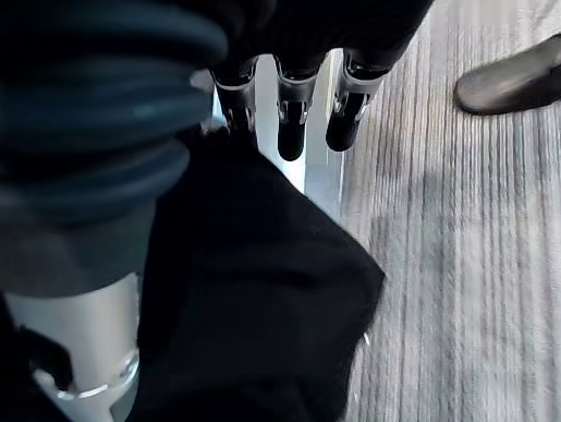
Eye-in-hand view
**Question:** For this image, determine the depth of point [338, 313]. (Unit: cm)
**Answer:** 15.2

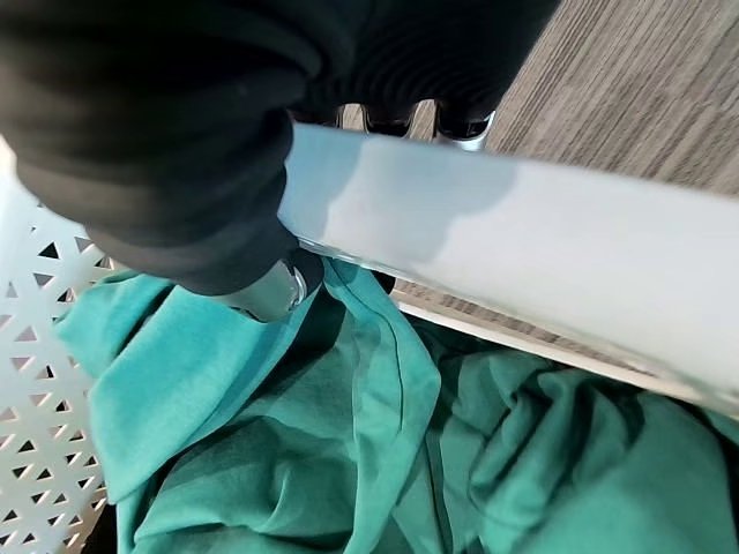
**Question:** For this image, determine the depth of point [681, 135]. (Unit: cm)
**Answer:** 50.9

